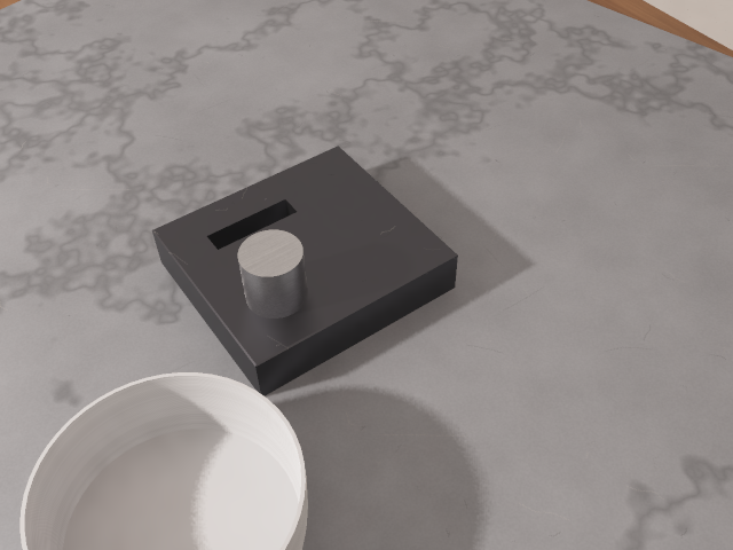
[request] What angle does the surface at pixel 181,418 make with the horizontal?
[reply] 81 deg.
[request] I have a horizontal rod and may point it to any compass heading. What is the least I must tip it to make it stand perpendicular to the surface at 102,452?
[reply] 8 deg.
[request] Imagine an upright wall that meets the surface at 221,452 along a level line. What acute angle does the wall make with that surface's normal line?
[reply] 0 deg.
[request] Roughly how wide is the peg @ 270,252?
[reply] 0.8 in.
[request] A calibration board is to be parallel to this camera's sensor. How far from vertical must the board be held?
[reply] 48 deg.
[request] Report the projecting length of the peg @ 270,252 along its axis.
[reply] 0.8 in.
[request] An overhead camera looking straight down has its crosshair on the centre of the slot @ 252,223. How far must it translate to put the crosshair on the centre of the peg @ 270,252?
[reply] 1.4 in.
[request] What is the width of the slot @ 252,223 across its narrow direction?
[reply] 0.3 in.
